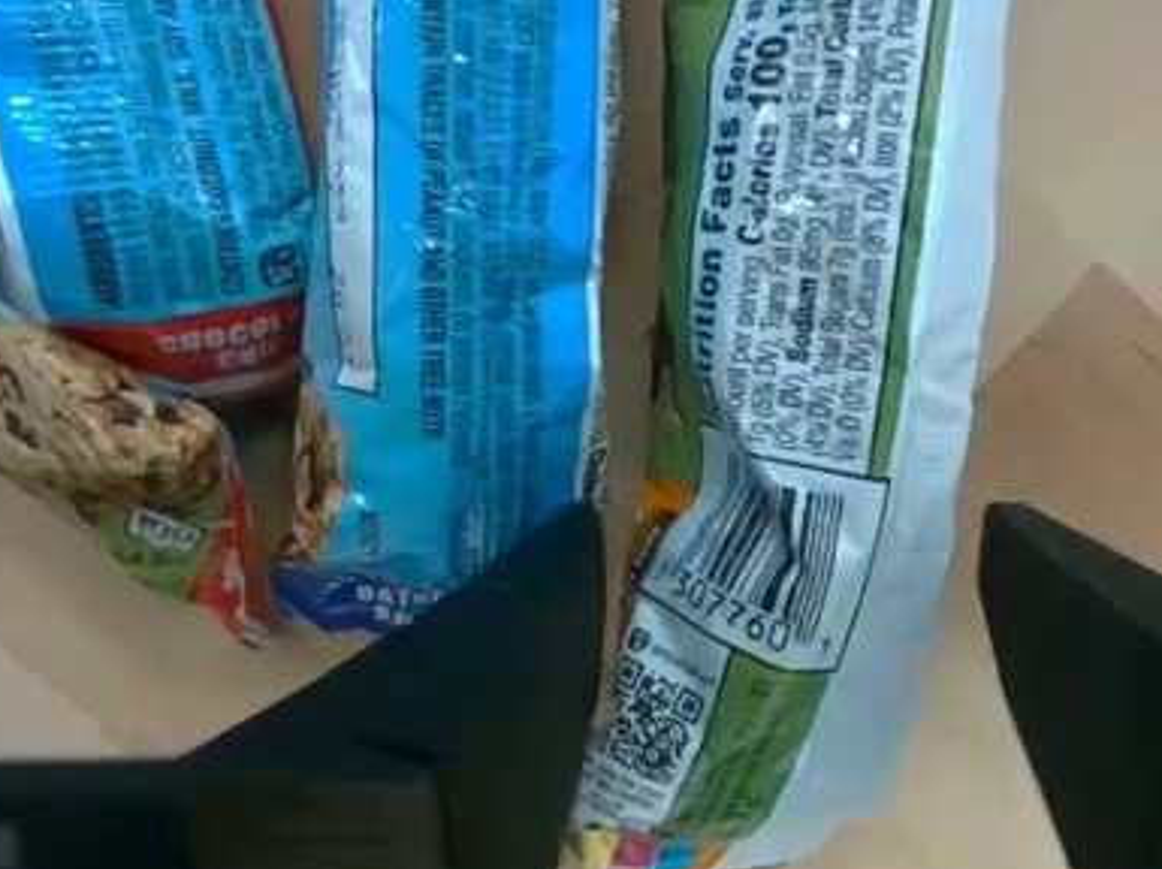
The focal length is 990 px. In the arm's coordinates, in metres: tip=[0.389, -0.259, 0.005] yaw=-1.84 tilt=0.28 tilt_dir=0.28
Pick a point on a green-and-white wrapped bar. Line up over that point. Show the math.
Green-and-white wrapped bar: pixel (804, 396)
Where the gripper would land: (816, 556)
Error right in the picture ≈ 0.000 m
Error up in the picture ≈ 0.020 m
Picture right, in the arm's axes = (cos(yaw), sin(yaw)) = (cos(-1.84), sin(-1.84)) = (-0.266, -0.964)
Picture up, in the arm's axes = (-sin(yaw), cos(yaw)) = (0.964, -0.266)
Move = error right * picture right + error up * picture up = 0.000 * (-0.266, -0.964) + 0.020 * (0.964, -0.266) = (0.019, -0.005) m
Goal = tip + move = (0.389, -0.259) + (0.019, -0.005) = (0.408, -0.264) m
Length of the move = sqrt(0.019^2 + (-0.005)^2) = 0.01965 m
Already lined up (within 0.02 m)? 0.01965 < 0.02, so yes
